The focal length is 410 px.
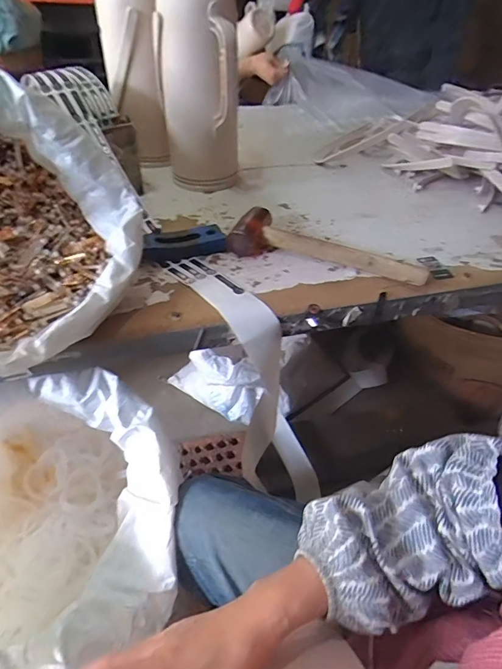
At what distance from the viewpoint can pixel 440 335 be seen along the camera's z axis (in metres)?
1.102

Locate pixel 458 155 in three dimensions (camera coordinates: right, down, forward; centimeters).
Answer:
(43.1, -37.1, 84.1)

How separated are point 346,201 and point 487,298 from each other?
1.243 feet

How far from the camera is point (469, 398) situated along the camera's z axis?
127.3 cm

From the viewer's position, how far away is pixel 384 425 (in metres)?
1.171

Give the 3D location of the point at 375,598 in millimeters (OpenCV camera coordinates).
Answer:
(93, 197, 303)

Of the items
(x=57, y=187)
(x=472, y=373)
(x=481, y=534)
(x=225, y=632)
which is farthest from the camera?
(x=472, y=373)

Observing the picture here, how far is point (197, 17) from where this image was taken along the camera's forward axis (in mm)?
616

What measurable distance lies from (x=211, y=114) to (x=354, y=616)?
74.6 centimetres

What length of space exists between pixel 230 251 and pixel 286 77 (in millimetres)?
899

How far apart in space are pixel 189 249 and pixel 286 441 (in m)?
0.582

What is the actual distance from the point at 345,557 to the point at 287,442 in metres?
0.703

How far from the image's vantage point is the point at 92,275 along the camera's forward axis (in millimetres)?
495

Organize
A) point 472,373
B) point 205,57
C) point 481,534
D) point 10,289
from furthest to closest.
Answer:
point 472,373 > point 205,57 > point 10,289 > point 481,534

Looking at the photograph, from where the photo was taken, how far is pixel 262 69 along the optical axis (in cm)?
125.2

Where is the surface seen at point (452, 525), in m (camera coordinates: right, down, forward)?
(0.161, 0.152, 0.323)

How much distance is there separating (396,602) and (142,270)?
1.575 ft

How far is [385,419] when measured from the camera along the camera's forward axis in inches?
46.99

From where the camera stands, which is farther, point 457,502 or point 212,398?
point 212,398

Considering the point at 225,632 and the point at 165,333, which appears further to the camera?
the point at 165,333

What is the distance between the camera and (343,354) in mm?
1323

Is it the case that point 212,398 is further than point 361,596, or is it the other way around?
point 212,398

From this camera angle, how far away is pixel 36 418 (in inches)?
24.73
